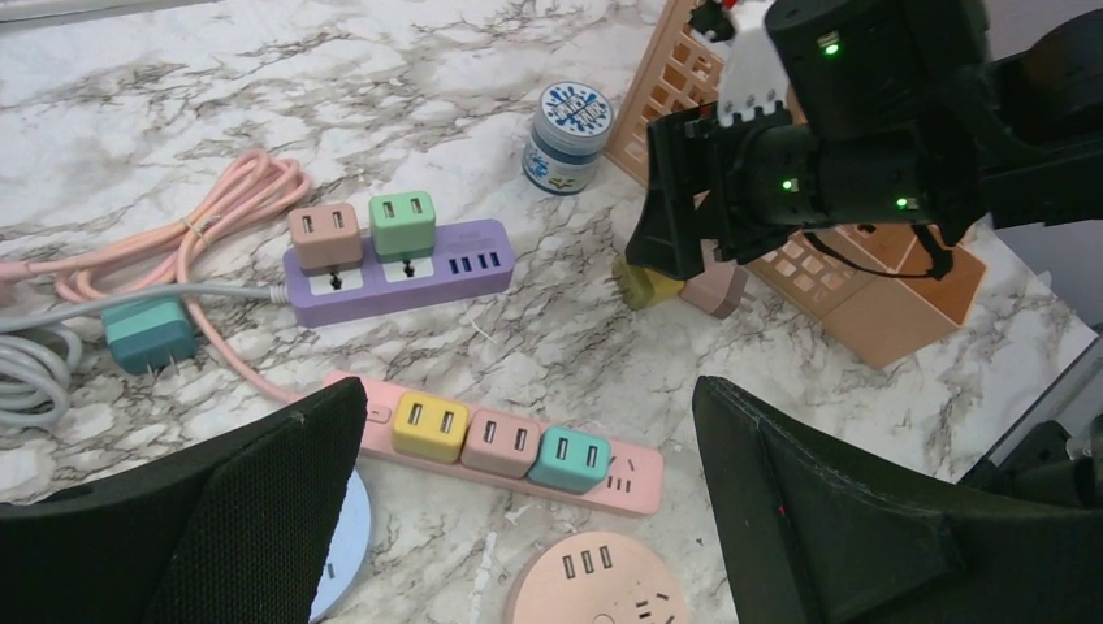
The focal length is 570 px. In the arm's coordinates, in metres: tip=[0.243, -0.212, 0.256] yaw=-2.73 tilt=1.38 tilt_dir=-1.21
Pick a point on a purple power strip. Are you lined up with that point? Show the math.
Purple power strip: pixel (465, 272)
Going straight down, the gripper lands at: (452, 528)
Offset right in the image ≈ -0.007 m, after correcting for the viewing angle (in raw pixels, the point is right of the landing spot)
Offset up in the image ≈ 0.172 m
Image right, in the arm's axes = (cos(yaw), sin(yaw)) = (cos(-2.73), sin(-2.73)) = (-0.916, -0.400)
Image up, in the arm's axes = (-sin(yaw), cos(yaw)) = (0.400, -0.916)
Move = offset right × image right + offset up × image up = -0.007 × (-0.916, -0.400) + 0.172 × (0.400, -0.916) = (0.075, -0.155) m
Goal = tip + move = (0.243, -0.212) + (0.075, -0.155) = (0.318, -0.367) m
Distance to move = √(0.075² + (-0.155)²) = 0.172 m
Lined up (within 0.02 m)? 0.172 ≥ 0.02, so no
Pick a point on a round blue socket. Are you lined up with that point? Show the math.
Round blue socket: pixel (350, 540)
Going straight down, the gripper lands at: (452, 528)
Offset right in the image ≈ -0.059 m
Offset up in the image ≈ -0.012 m
Image right, in the arm's axes = (cos(yaw), sin(yaw)) = (cos(-2.73), sin(-2.73)) = (-0.916, -0.400)
Image up, in the arm's axes = (-sin(yaw), cos(yaw)) = (0.400, -0.916)
Move = offset right × image right + offset up × image up = -0.059 × (-0.916, -0.400) + (-0.012) × (0.400, -0.916) = (0.049, 0.035) m
Goal = tip + move = (0.243, -0.212) + (0.049, 0.035) = (0.292, -0.177) m
Distance to move = √(0.049² + 0.035²) = 0.060 m
Lined up (within 0.02 m)? 0.060 ≥ 0.02, so no
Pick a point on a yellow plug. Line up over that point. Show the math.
Yellow plug: pixel (431, 419)
Going straight down, the gripper lands at: (452, 528)
Offset right in the image ≈ -0.021 m
Offset up in the image ≈ 0.047 m
Image right, in the arm's axes = (cos(yaw), sin(yaw)) = (cos(-2.73), sin(-2.73)) = (-0.916, -0.400)
Image up, in the arm's axes = (-sin(yaw), cos(yaw)) = (0.400, -0.916)
Move = offset right × image right + offset up × image up = -0.021 × (-0.916, -0.400) + 0.047 × (0.400, -0.916) = (0.038, -0.035) m
Goal = tip + move = (0.243, -0.212) + (0.038, -0.035) = (0.281, -0.247) m
Distance to move = √(0.038² + (-0.035)²) = 0.052 m
Lined up before moving (within 0.02 m)? 0.052 ≥ 0.02, so no
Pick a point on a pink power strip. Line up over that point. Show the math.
Pink power strip: pixel (626, 494)
Going straight down, the gripper lands at: (452, 528)
Offset right in the image ≈ 0.108 m
Offset up in the image ≈ 0.020 m
Image right, in the arm's axes = (cos(yaw), sin(yaw)) = (cos(-2.73), sin(-2.73)) = (-0.916, -0.400)
Image up, in the arm's axes = (-sin(yaw), cos(yaw)) = (0.400, -0.916)
Move = offset right × image right + offset up × image up = 0.108 × (-0.916, -0.400) + 0.020 × (0.400, -0.916) = (-0.091, -0.062) m
Goal = tip + move = (0.243, -0.212) + (-0.091, -0.062) = (0.152, -0.274) m
Distance to move = √((-0.091)² + (-0.062)²) = 0.110 m
Lined up before moving (within 0.02 m)? 0.110 ≥ 0.02, so no
